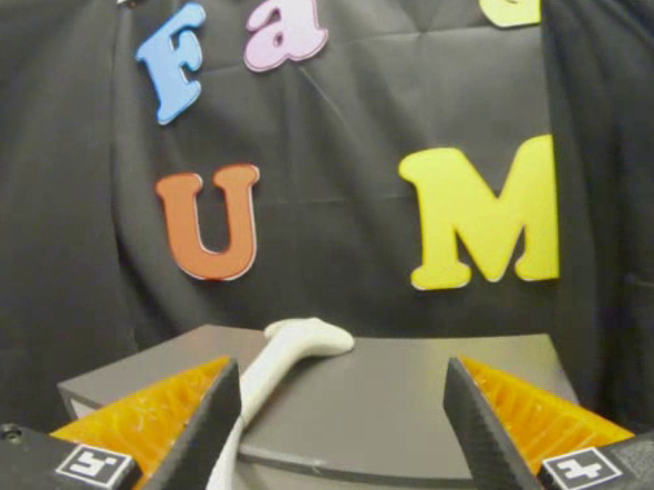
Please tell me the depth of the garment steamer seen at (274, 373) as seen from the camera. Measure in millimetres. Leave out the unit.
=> 379
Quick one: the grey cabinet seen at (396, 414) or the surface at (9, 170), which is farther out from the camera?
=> surface at (9, 170)
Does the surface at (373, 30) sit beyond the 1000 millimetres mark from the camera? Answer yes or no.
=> No
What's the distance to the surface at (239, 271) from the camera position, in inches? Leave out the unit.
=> 36.9
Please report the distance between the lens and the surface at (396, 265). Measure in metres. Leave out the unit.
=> 0.815
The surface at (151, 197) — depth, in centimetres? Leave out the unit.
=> 96.9
